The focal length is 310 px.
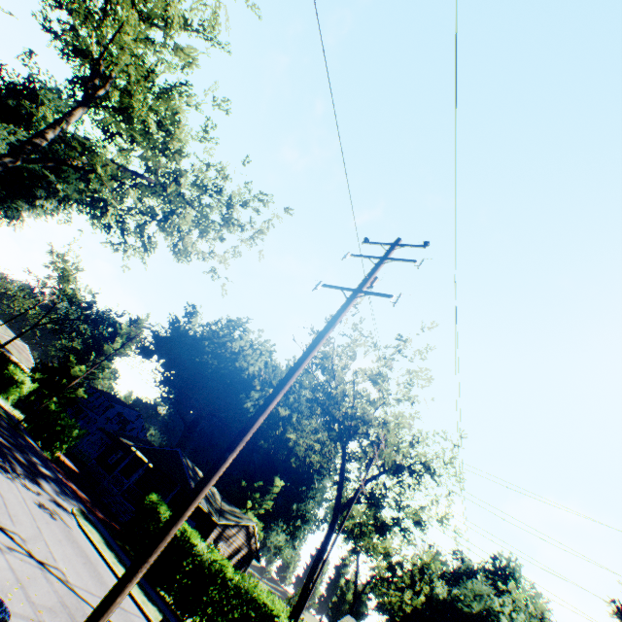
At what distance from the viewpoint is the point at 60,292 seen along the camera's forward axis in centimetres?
5381

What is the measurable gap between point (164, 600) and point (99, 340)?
120ft

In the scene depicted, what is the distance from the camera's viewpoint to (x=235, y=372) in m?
61.2

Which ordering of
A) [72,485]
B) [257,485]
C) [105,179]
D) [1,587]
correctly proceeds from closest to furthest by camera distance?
[1,587] < [105,179] < [72,485] < [257,485]

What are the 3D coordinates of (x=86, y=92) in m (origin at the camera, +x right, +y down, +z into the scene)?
(-10.88, -10.60, 15.11)

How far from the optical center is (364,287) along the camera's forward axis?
8.25 metres

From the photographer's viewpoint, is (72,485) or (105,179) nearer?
(105,179)

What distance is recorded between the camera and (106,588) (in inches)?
467

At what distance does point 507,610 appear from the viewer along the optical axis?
41000 mm

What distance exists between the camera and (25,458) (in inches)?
758

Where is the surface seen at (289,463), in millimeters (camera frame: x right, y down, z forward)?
(-3777, 26272, 53719)

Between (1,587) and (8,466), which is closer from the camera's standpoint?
(1,587)

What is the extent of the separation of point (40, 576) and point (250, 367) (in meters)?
51.0

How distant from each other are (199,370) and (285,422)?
18.2 meters

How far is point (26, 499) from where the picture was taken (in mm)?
13430

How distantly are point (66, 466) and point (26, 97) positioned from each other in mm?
43775

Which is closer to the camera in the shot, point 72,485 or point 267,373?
point 72,485

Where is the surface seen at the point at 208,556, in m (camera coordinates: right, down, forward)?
(-5.51, 13.19, 16.72)

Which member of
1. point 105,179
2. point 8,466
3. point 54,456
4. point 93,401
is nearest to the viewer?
point 105,179

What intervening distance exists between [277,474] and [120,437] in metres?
27.1

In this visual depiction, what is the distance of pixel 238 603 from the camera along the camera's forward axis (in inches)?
593

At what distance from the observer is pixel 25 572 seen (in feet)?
27.9

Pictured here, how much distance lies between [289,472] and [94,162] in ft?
190
